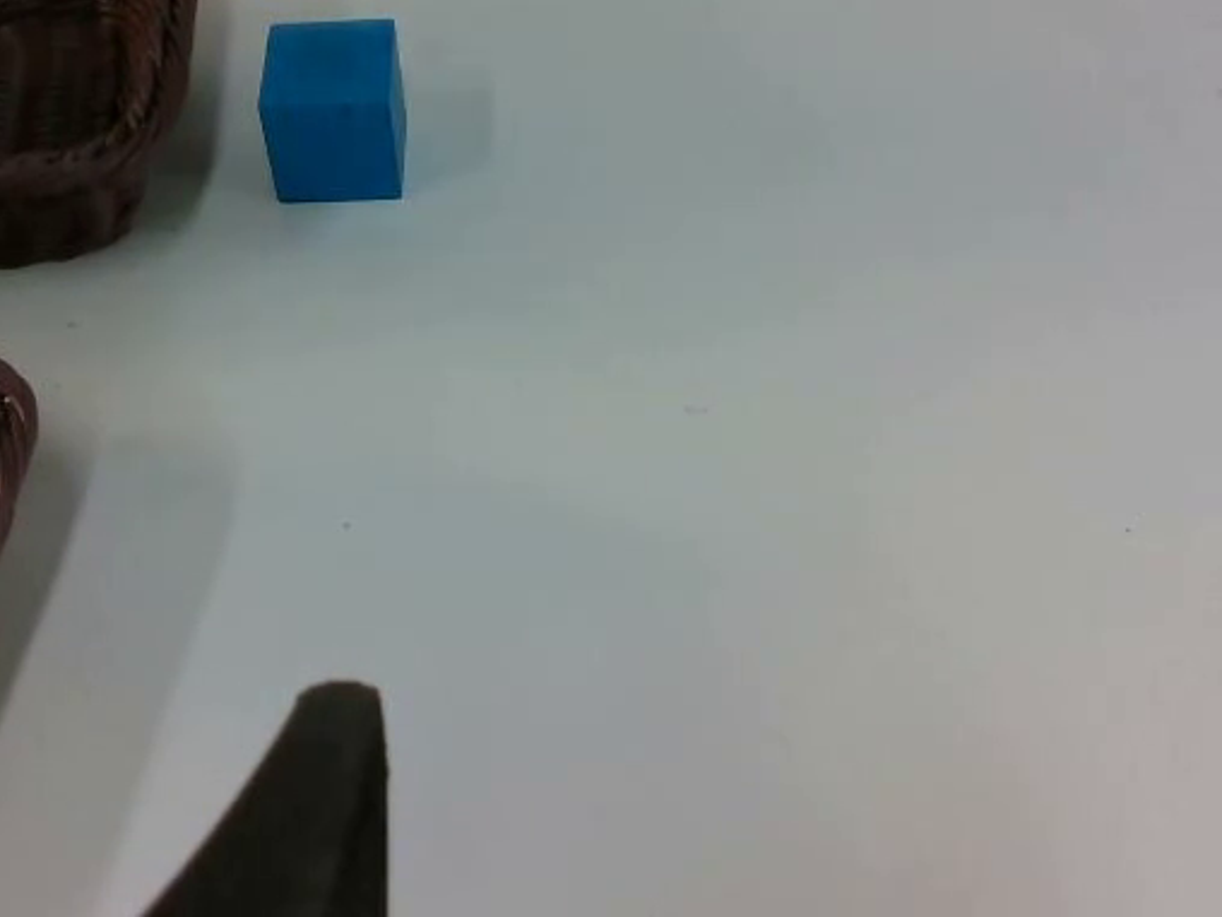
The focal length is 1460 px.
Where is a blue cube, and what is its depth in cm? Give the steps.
Location: (333, 92)
Endpoints: (329, 21), (336, 202)
Size in pixels = sqrt((336 - 329)^2 + (202 - 21)^2) = 181 px
Physical size: about 6.8 cm
Distance = focal length * physical size / size in pixels = 1460 * 6.8 / 181 = 54.9 cm
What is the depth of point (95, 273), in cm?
55.4
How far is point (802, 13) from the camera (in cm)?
63.0
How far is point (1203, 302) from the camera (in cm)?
51.0
